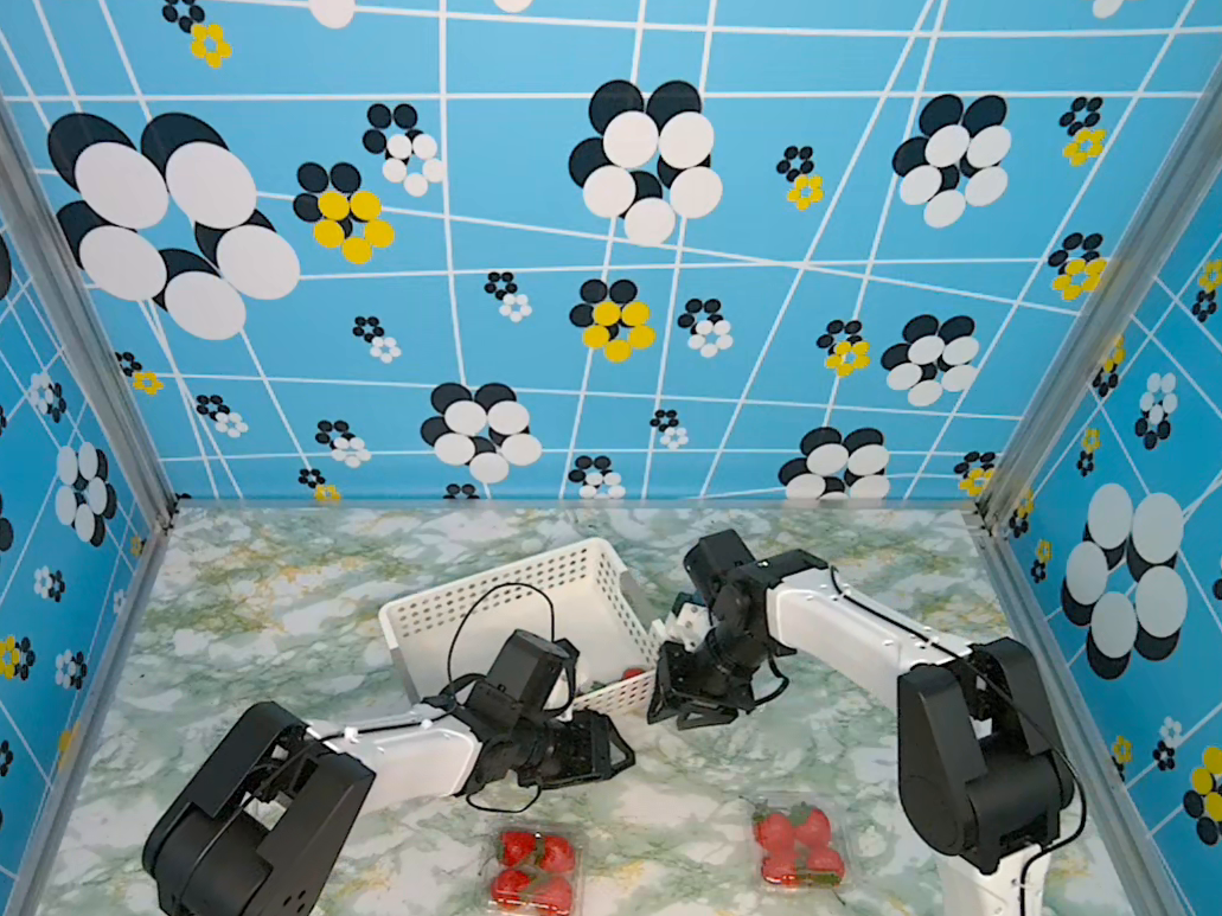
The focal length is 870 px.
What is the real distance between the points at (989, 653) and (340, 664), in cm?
71.7
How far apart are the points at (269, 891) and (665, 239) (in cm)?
79.7
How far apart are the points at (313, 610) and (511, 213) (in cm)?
53.7
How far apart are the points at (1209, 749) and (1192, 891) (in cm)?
16.4
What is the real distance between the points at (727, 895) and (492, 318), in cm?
69.3
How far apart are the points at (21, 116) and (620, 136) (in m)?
0.597
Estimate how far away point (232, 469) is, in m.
1.225
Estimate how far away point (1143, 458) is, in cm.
98.6
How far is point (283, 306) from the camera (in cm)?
102.3
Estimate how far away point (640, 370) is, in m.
1.108
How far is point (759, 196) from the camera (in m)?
0.931
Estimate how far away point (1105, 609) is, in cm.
104.4
